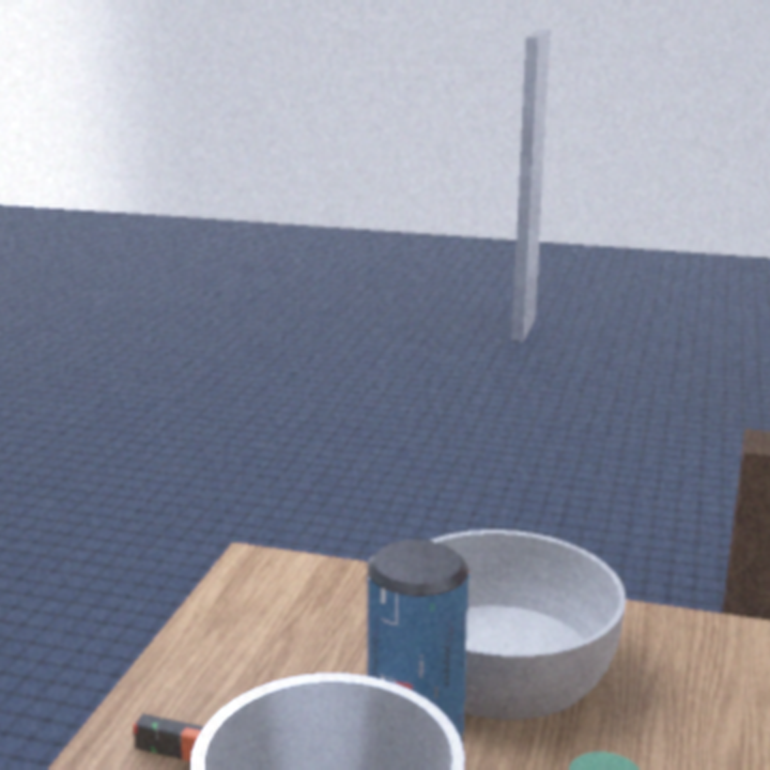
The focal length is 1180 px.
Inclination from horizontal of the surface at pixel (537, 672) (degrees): 87
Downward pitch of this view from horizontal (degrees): 21
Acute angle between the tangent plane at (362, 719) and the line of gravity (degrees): 4
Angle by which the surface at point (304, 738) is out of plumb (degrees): 5
